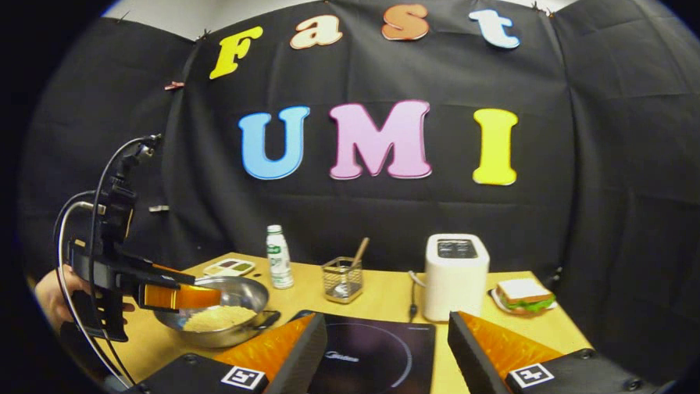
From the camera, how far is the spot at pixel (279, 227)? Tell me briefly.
The spot at pixel (279, 227) has a depth from the camera of 71.7 cm.
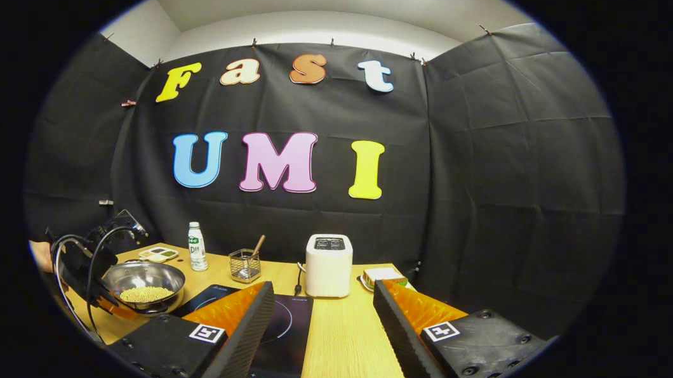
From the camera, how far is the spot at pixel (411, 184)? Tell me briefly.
The spot at pixel (411, 184) has a depth from the camera of 103.4 cm.
